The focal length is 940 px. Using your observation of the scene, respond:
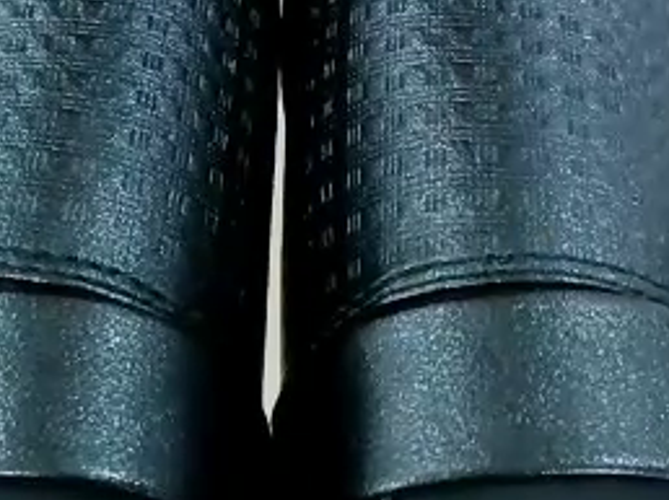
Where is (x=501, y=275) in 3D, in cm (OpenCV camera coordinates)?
(2.0, 0.3, 11.1)

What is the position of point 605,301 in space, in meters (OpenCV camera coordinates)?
(0.032, 0.005, 0.109)

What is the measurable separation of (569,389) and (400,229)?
0.030 meters

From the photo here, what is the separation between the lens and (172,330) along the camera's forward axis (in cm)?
11.3

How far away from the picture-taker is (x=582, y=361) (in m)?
0.104

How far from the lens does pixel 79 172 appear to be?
0.115 metres

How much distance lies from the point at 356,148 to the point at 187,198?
0.078ft

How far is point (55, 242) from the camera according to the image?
0.110 m

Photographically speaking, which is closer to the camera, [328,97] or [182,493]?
[182,493]

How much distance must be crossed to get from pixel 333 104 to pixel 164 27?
2.6 cm

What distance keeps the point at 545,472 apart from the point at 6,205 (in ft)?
0.232

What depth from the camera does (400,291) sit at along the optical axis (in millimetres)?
115

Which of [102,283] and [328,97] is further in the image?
[328,97]

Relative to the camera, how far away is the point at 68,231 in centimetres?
11.1

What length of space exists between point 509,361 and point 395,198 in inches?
1.08

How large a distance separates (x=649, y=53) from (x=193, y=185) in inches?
2.61

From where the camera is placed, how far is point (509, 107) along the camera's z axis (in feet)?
0.394

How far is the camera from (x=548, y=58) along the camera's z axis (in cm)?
12.2

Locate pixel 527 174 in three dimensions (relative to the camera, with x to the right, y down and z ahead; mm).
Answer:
(24, -10, 117)

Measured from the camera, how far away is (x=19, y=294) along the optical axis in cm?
10.6
